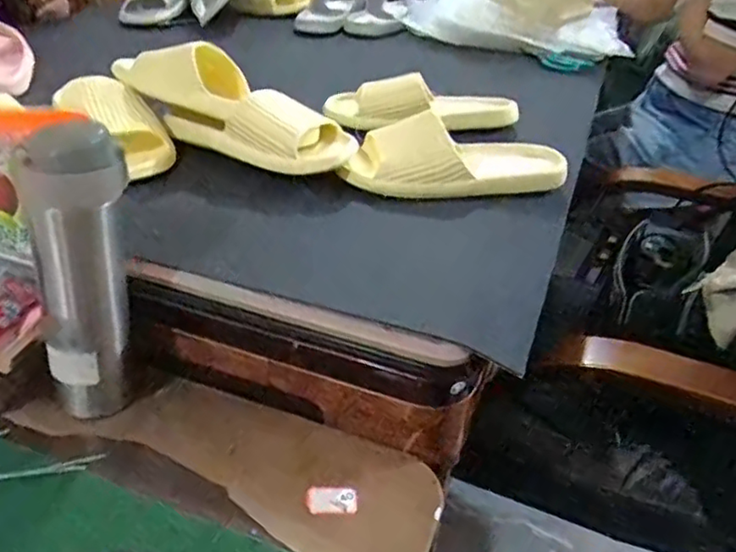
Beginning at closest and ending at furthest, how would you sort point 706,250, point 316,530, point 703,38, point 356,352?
point 316,530
point 356,352
point 706,250
point 703,38

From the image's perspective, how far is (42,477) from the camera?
1.531ft

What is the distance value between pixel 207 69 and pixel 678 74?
41.24 inches

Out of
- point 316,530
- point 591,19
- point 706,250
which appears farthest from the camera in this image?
point 591,19

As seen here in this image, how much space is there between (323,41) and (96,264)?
35.29 inches

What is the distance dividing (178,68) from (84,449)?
413 mm

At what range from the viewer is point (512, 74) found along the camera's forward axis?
1160 millimetres

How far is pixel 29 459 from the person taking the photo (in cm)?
47.7

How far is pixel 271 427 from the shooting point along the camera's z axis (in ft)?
1.752

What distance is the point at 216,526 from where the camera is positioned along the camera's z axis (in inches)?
17.84

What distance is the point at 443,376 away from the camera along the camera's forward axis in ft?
1.619

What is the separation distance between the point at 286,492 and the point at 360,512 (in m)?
0.057

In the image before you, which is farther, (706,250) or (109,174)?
(706,250)

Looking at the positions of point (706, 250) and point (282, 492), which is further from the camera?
point (706, 250)

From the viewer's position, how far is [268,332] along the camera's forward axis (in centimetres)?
52.4

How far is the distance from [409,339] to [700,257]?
2.489ft

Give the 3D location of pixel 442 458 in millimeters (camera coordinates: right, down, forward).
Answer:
(62, 151, 540)

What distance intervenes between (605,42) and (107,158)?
1056 mm

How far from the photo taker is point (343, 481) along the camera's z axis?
1.607 feet

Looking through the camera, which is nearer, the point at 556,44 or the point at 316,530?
the point at 316,530

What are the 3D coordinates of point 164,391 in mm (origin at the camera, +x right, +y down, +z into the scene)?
(-173, 98, 552)

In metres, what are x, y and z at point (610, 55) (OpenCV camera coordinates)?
(0.446, -0.406, 1.225)

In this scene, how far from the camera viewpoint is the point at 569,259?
1254 millimetres
